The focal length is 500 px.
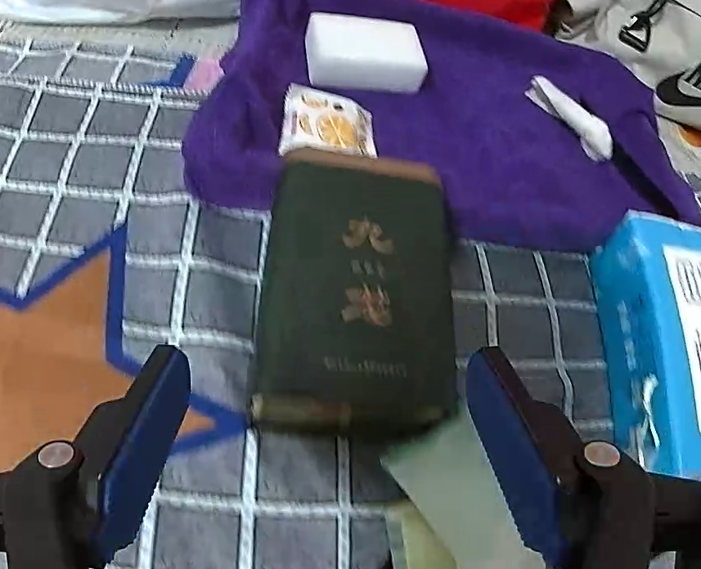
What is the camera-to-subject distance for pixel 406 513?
196mm

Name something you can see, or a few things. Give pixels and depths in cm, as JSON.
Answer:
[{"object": "checked bedcover", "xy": [8, 165], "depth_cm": 24.9}, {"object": "rolled white tissue", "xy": [572, 114], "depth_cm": 35.1}, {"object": "dark green book", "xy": [356, 296], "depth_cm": 19.5}, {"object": "small orange-print packet", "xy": [329, 121], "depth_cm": 30.2}, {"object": "blue box", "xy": [675, 336], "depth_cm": 23.1}, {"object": "white sponge block", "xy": [365, 55], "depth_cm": 31.2}]

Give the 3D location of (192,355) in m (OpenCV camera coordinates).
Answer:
(-0.074, 0.035, 0.229)

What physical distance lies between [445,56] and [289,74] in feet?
0.485

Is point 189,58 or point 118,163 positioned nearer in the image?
point 118,163

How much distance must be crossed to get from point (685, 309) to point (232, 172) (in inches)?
10.24

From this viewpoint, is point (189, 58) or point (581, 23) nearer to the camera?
point (189, 58)

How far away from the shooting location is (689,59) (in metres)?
0.370

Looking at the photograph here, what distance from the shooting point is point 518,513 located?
0.273ft

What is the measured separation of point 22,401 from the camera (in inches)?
7.70

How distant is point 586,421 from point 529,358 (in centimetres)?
5.2

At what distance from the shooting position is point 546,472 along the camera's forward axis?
76 millimetres

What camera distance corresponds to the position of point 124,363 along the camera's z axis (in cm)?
21.9

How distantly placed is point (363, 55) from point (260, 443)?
24.9cm

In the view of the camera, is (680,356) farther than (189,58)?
No

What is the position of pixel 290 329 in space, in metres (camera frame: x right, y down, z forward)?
(-0.022, 0.017, 0.184)

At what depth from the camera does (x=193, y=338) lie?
23.2 centimetres

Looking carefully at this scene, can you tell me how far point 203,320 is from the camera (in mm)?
237
